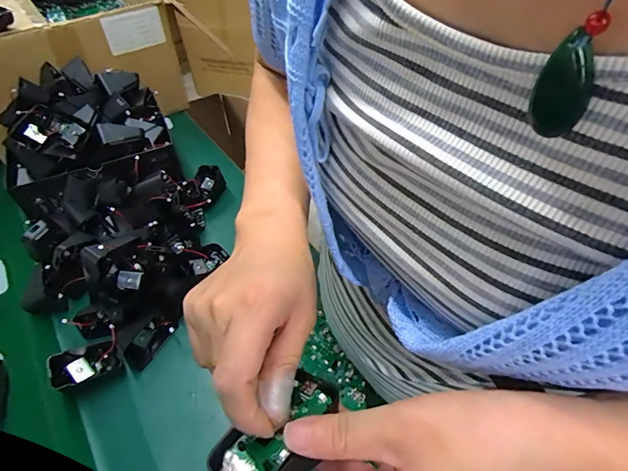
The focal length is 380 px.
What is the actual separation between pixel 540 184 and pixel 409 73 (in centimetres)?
7.0

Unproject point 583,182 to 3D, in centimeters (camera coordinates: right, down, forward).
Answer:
(9.3, -1.8, 13.5)

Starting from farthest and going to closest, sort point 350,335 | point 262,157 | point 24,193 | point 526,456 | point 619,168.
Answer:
point 24,193 > point 350,335 > point 262,157 > point 526,456 > point 619,168

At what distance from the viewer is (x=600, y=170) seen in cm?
13.0

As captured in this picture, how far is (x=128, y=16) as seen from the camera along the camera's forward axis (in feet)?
2.201

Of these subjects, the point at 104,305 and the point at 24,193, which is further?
the point at 24,193

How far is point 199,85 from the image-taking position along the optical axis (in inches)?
88.01

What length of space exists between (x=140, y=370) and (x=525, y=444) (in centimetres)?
42.6

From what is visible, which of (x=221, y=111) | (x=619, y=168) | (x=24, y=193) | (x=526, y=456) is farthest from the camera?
(x=221, y=111)

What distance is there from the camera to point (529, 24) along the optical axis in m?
0.124

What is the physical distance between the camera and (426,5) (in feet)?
0.482

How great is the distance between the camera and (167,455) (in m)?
0.388

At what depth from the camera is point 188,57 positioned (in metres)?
2.086

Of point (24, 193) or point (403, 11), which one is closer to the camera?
point (403, 11)

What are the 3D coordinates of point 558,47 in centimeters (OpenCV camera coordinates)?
(7.5, -5.8, 11.9)

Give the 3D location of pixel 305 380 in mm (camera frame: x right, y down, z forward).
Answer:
(-5, 84, 221)

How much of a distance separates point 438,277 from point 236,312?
10.2 cm

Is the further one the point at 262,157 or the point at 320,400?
the point at 262,157

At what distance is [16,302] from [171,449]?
1.021 feet

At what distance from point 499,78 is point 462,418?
0.432ft

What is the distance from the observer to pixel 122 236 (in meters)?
0.480

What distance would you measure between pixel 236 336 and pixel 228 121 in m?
1.227

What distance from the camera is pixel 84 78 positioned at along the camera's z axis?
644 mm
